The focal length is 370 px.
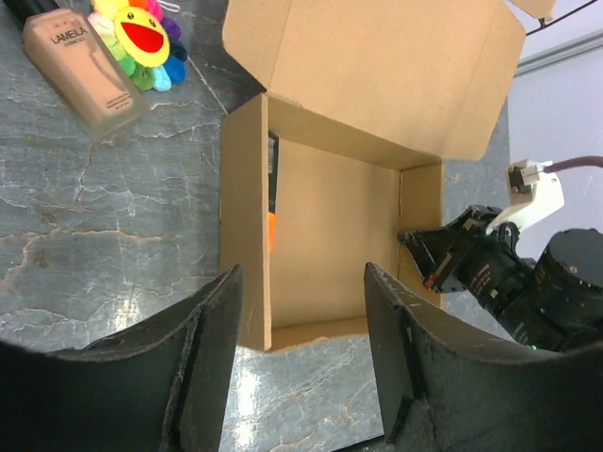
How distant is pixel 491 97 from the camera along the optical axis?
1.423 ft

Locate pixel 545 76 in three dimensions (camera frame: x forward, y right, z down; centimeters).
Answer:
(83.1, 54.5, -34.3)

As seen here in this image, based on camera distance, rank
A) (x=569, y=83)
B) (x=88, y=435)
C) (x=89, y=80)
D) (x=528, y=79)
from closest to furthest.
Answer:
(x=88, y=435)
(x=89, y=80)
(x=569, y=83)
(x=528, y=79)

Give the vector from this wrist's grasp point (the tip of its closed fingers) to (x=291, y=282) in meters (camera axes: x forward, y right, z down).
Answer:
(0.193, -0.012, 0.033)

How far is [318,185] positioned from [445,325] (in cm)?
30.0

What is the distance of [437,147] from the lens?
1.316 ft

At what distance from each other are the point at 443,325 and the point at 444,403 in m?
0.025

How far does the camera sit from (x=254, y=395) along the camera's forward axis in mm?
307

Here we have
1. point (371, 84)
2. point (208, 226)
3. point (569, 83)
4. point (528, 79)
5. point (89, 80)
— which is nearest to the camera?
point (89, 80)

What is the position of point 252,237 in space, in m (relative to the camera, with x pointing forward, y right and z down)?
(0.258, -0.038, 0.007)

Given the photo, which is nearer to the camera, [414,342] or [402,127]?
[414,342]

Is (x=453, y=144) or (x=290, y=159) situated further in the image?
(x=453, y=144)

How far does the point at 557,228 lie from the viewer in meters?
0.759

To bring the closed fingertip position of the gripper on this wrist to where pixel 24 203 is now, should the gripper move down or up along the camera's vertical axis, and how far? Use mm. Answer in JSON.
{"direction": "up", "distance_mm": 32}

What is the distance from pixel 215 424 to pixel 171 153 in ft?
0.714

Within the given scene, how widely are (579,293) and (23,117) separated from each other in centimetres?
38.1

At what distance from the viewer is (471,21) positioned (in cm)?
37.4

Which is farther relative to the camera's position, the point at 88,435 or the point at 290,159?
the point at 290,159

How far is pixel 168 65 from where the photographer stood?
10.51 inches

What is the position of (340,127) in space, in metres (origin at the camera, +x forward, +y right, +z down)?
(0.319, 0.029, -0.086)

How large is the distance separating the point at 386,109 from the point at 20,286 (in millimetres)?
306

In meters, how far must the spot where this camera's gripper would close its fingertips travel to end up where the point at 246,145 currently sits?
0.151

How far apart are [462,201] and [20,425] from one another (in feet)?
2.169

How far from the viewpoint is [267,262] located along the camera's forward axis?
0.246 m

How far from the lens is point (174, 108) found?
281mm

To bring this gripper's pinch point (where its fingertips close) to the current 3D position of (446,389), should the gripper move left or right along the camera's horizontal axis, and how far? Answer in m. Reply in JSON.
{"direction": "right", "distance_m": 0.026}

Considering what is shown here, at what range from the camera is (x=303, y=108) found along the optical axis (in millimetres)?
279
